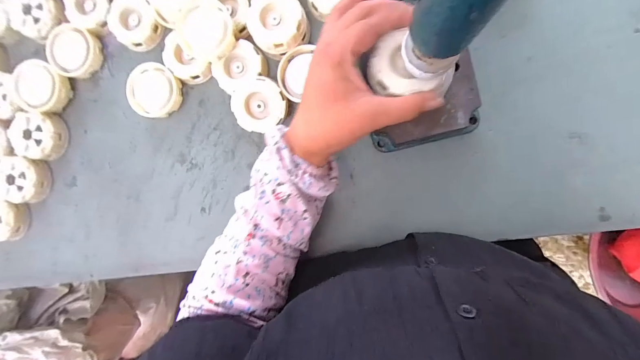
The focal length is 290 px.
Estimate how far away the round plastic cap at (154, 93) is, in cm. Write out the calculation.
Opposite edges: (125, 90), (182, 90)
Physical span ≈ 7.0 cm
Apparent span = 182 - 125 = 57 px
Depth = focal length × physical span / apparent span = 290 × 7.0 / 57 = 35.6 cm
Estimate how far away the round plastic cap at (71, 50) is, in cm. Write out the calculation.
Opposite edges: (45, 50), (102, 50)
Physical span ≈ 7.4 cm
Apparent span = 102 - 45 = 57 px
Depth = focal length × physical span / apparent span = 290 × 7.4 / 57 = 37.6 cm
